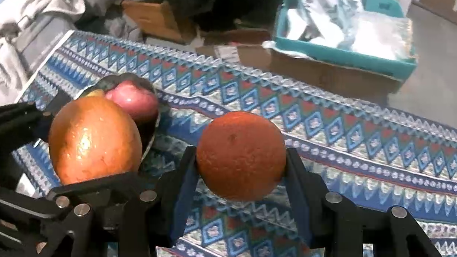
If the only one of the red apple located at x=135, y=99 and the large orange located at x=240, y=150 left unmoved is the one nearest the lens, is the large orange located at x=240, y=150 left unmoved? yes
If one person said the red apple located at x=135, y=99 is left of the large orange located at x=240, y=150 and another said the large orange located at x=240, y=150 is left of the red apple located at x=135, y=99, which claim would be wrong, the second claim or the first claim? the second claim
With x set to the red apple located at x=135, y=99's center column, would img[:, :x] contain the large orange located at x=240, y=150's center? no
